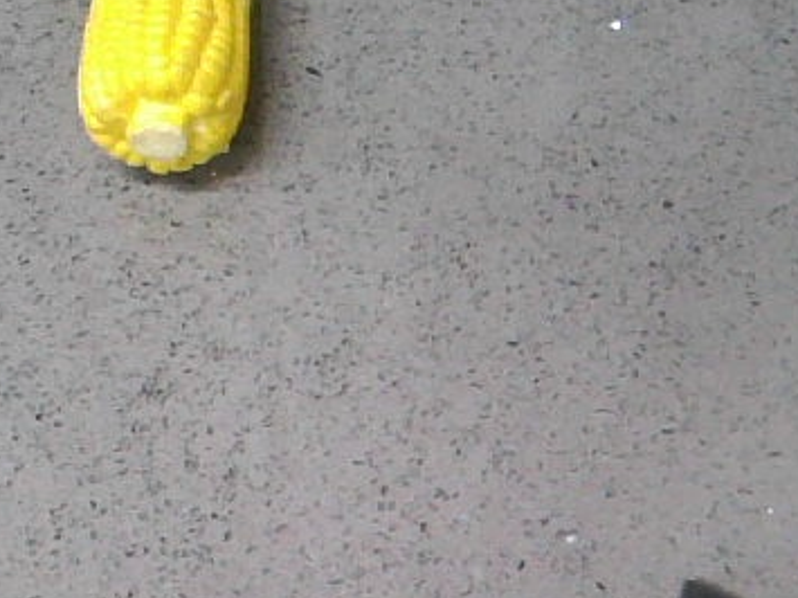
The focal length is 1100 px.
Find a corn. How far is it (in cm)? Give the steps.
Location: (167, 28)
Opposite edges: (86, 27), (247, 34)
Apparent size = sqrt((247 - 86)^2 + (34 - 27)^2) = 161 px
Actual size: about 4.8 cm
Depth = focal length * actual size / apparent size = 1100 * 4.8 / 161 = 32.8 cm
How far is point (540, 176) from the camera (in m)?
0.352
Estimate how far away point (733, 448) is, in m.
0.301
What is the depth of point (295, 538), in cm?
28.8
